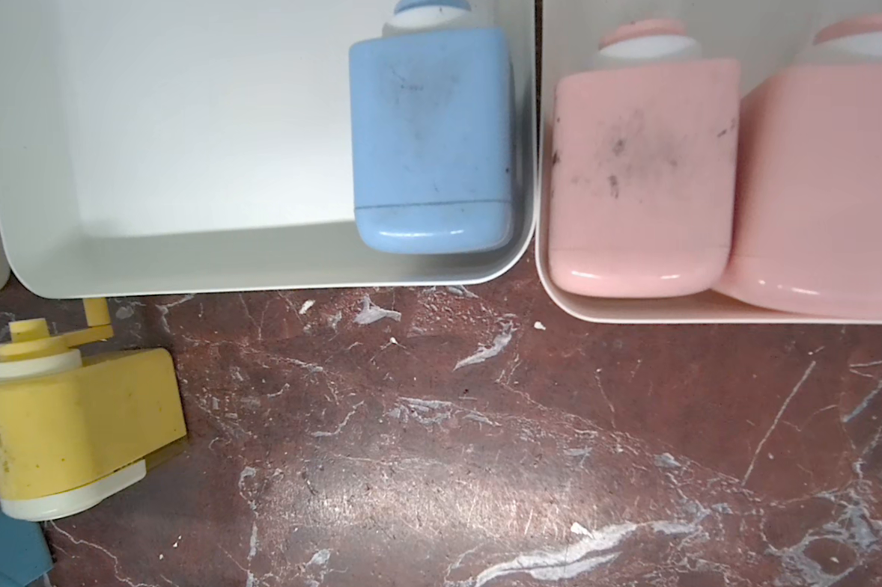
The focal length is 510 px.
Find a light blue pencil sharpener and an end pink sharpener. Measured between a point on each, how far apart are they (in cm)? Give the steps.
Light blue pencil sharpener: pixel (430, 76), depth ≈ 15.9 cm
End pink sharpener: pixel (645, 117), depth ≈ 14.8 cm
Gap in the image plane ≈ 6.5 cm
Depth gap = 15.9 - 14.8 = 1.1 cm
Distance = √(gap in the image plane² + depth gap²) = √(6.5² + 1.1²) = 6.6 cm
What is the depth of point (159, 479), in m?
0.317
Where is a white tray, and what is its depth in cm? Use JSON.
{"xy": [161, 36], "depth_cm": 25.9}
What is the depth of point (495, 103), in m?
0.159
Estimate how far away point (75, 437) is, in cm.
23.5
